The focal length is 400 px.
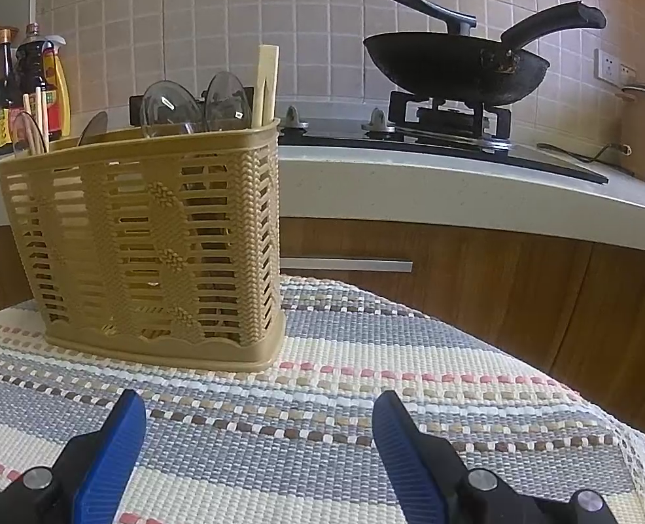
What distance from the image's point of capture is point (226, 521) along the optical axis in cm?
14.9

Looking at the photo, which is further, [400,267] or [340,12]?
[340,12]

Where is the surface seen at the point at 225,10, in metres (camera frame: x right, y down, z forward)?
(-0.194, -0.578, 0.765)

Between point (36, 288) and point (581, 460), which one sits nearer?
point (581, 460)

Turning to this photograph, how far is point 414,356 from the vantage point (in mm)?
263

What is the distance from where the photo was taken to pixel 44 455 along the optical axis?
16.3cm

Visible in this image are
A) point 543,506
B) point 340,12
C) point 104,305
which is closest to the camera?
point 543,506

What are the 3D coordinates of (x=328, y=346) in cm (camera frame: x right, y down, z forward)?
(0.4, 5.7, 27.1)

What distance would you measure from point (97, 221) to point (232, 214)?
0.08 meters

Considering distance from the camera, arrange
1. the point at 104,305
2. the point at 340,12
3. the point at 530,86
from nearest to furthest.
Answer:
the point at 104,305, the point at 530,86, the point at 340,12

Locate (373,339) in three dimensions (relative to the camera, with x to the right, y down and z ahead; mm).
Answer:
(36, 54, 279)

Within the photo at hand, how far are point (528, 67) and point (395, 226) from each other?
1.233 ft

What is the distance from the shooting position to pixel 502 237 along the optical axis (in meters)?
0.38

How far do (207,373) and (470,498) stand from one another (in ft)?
0.66

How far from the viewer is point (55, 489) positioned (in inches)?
2.29

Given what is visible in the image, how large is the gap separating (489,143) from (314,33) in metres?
0.49

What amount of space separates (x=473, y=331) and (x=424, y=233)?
0.14 m

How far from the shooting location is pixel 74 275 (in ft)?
0.74

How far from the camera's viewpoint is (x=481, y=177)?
0.33m

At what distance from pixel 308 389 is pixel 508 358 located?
0.484 ft

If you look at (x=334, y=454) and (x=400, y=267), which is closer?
(x=334, y=454)

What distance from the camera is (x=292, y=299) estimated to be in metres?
0.32

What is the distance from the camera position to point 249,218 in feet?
0.67
